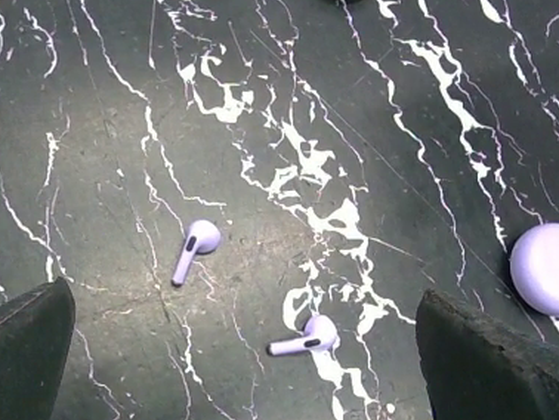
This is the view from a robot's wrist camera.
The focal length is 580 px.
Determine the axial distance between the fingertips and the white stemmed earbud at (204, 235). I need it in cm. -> 9 centimeters ahead.
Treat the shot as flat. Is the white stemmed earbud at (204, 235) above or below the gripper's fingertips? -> The white stemmed earbud at (204, 235) appears above the gripper's fingertips in the shot.
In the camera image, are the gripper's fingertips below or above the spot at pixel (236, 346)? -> The gripper's fingertips appear above the spot at pixel (236, 346) in the camera image.
